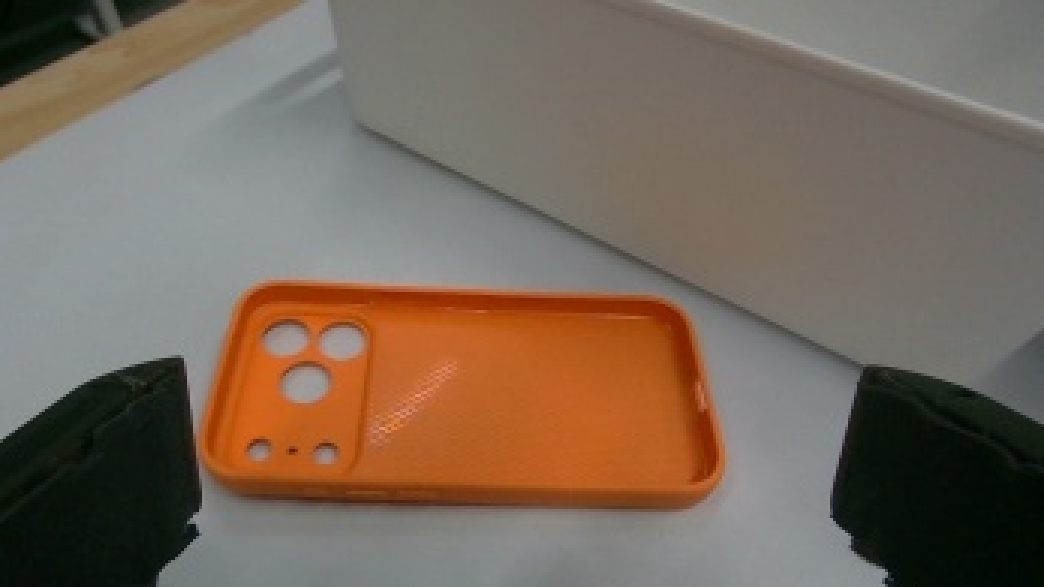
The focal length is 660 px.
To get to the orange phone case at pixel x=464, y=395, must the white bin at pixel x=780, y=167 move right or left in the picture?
left
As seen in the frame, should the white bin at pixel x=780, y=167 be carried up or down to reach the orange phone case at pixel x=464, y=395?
down
